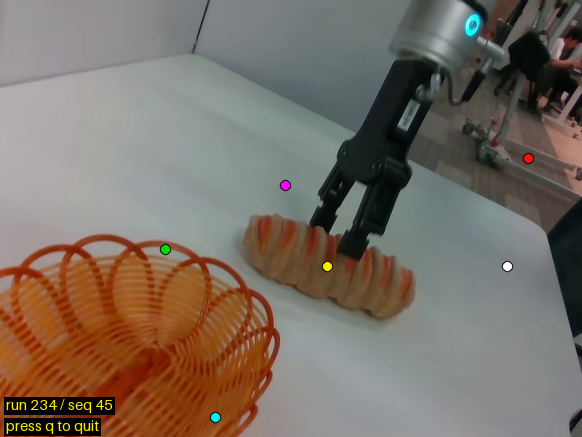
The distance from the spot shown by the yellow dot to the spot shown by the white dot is 11.4 inches.
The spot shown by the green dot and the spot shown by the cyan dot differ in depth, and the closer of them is the spot shown by the cyan dot.
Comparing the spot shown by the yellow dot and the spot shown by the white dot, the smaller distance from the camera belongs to the spot shown by the yellow dot.
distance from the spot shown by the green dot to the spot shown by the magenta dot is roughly 7.7 inches
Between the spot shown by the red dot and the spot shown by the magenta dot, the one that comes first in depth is the spot shown by the magenta dot.
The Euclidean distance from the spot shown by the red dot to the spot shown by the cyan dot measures 155.5 inches.
